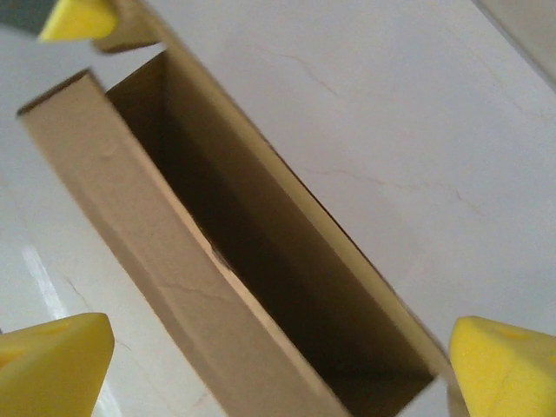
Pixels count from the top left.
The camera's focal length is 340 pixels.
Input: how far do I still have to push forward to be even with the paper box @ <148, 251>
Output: 8.2cm forward.
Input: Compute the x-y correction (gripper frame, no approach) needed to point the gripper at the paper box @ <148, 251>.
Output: The gripper should go 7.0cm to the left and 3.0cm down.
